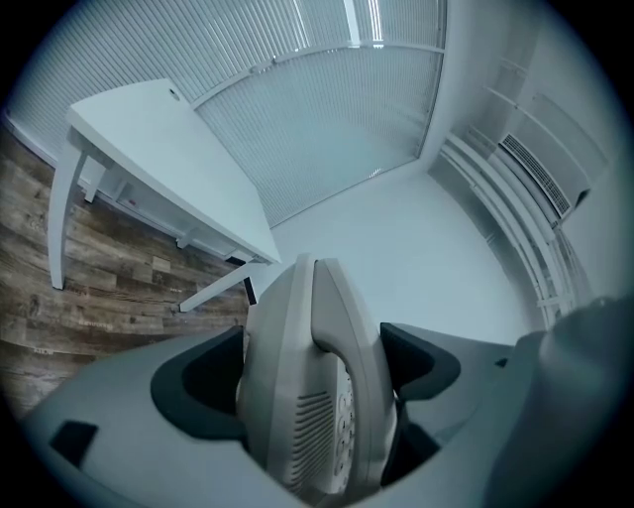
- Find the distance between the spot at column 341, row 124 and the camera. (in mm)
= 798
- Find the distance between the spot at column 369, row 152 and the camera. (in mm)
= 1082
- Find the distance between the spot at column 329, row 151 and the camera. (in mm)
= 957
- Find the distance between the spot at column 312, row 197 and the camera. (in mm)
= 1305
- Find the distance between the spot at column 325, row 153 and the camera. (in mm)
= 959
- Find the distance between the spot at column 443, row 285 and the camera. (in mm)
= 1114
